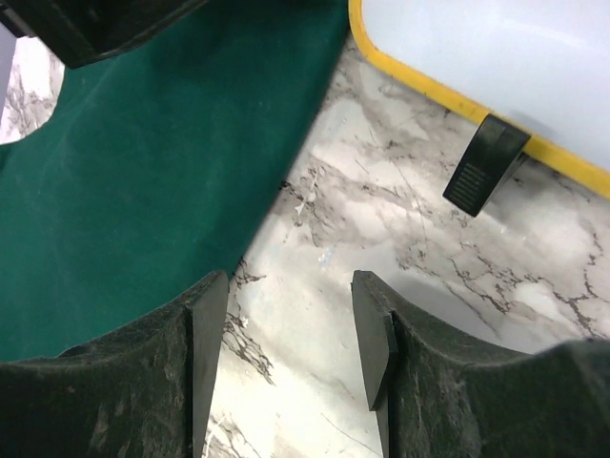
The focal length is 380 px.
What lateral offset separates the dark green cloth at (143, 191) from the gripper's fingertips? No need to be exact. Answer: It's 8 cm left.
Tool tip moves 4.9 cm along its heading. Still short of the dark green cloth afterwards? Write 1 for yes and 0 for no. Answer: 1
